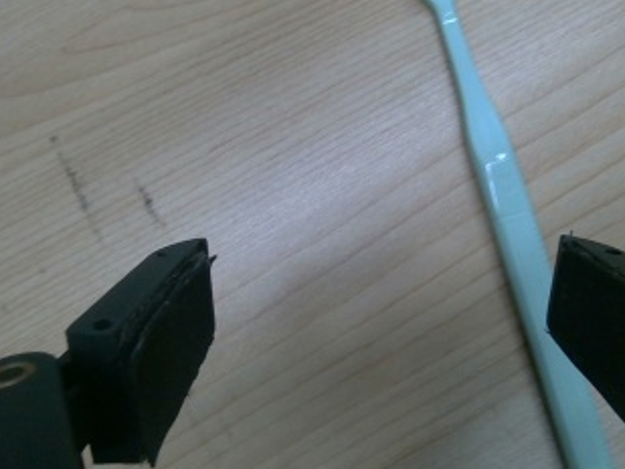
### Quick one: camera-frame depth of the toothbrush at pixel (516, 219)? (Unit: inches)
5.2 inches

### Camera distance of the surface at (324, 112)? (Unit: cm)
14.5 centimeters

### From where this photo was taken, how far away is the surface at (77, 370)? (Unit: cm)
6.5 centimeters

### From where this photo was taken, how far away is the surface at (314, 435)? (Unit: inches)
5.5 inches

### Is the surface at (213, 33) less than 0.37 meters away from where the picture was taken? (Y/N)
Y

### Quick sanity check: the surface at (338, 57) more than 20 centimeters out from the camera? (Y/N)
N

